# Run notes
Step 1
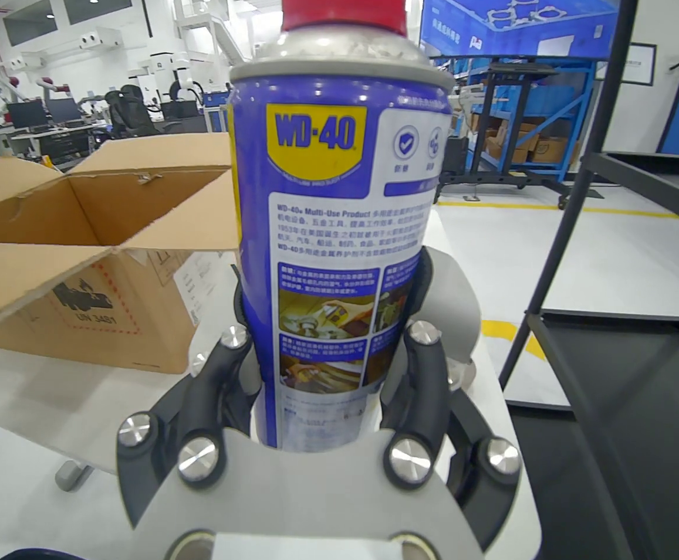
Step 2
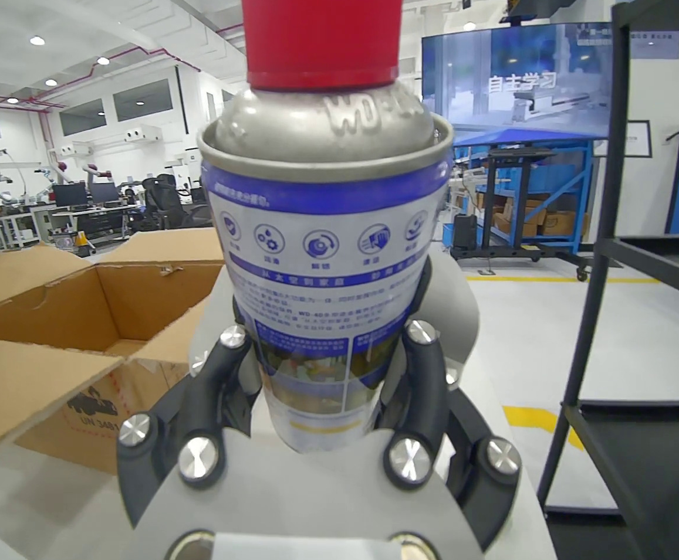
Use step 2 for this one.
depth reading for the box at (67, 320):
396 millimeters
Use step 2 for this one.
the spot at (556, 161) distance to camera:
2746 millimeters
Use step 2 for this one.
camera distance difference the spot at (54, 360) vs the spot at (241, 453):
131 millimeters
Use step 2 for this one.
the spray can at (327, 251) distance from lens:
61 millimeters
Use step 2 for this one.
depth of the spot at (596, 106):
2066 millimeters
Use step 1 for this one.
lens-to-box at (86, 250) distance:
185 millimeters
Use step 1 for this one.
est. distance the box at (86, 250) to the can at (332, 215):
220 millimeters
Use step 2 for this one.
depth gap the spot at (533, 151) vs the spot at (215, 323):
2091 millimeters
